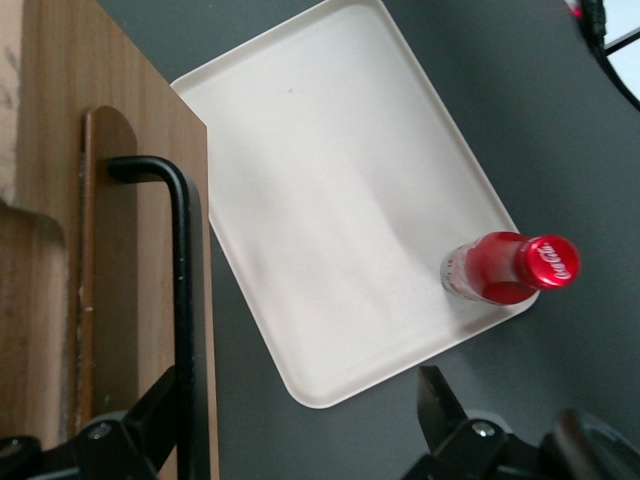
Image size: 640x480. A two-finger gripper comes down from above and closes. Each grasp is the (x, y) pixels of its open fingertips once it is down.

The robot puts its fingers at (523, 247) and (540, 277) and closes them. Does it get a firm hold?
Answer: No

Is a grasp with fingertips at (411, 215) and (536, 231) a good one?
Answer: No

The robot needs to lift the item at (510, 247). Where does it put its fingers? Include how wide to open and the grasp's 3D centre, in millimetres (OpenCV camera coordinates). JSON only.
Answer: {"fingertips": [[519, 208], [523, 322]], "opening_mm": 69, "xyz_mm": [117, 15, 229]}

